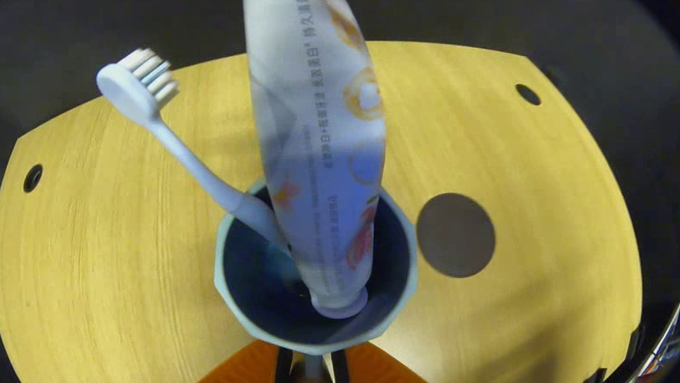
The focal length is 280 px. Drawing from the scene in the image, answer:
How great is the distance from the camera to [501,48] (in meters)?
0.412

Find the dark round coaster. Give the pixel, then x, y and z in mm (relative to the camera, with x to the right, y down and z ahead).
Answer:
[455,236], at (113, 47, 250)

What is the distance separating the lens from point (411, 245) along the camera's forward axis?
0.319ft

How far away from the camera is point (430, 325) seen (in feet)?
0.693

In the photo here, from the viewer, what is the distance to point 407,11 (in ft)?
1.027

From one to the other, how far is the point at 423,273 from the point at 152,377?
0.924 feet

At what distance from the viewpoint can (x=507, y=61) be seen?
41.6 centimetres

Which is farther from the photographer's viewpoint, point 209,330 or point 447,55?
point 447,55

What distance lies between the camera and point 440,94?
0.340m

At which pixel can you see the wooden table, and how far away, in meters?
[104,281], 0.189 meters

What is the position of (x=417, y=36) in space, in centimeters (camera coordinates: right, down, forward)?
(13.2, -28.4, 37.3)

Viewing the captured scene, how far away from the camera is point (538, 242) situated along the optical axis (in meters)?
0.256

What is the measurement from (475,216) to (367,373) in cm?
22.4

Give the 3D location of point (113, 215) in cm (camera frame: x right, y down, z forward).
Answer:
(-23.9, 2.5, 22.2)

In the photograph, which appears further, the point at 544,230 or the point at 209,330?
the point at 544,230

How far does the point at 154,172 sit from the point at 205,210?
0.282ft

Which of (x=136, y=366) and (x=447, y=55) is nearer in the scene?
(x=136, y=366)

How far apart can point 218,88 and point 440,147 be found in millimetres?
281

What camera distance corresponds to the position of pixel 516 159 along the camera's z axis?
0.306 m

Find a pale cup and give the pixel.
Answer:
(220,281)

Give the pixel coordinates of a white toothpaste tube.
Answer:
[314, 133]

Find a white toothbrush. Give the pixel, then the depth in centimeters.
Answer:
(190,160), 8.0 centimeters
